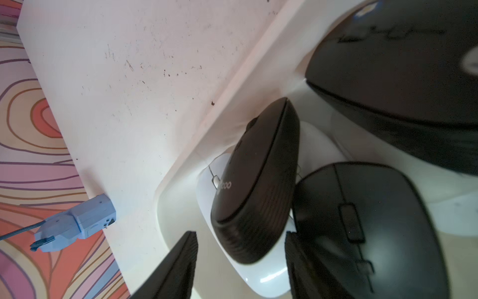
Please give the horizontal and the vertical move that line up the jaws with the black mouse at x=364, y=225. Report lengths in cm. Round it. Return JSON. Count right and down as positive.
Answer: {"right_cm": 6, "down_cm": -2}
